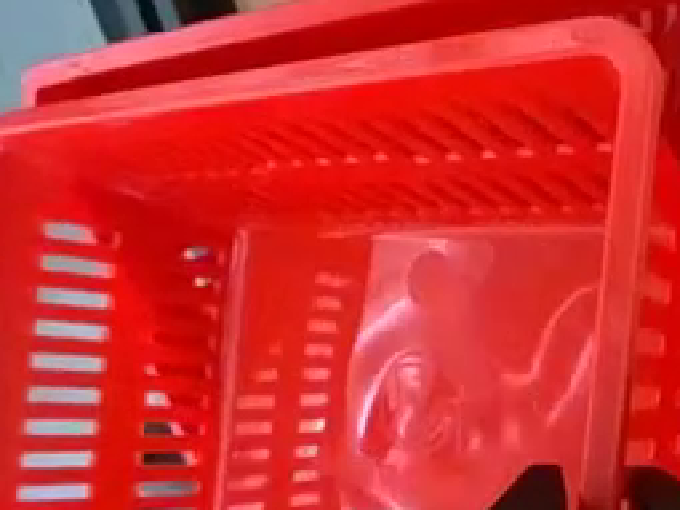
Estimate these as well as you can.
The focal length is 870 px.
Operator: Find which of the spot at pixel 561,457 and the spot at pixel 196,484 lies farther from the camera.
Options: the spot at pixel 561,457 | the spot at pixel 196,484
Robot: the spot at pixel 196,484
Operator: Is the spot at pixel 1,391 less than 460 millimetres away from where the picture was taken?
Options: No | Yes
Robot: Yes
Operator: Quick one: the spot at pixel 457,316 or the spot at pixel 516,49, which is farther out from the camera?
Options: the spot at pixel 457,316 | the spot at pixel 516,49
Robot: the spot at pixel 457,316
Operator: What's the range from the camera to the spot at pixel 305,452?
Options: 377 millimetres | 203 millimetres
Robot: 203 millimetres
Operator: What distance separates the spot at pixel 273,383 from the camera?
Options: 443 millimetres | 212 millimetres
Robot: 212 millimetres
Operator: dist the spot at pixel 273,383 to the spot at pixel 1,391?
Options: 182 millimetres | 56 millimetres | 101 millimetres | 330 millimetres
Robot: 56 millimetres
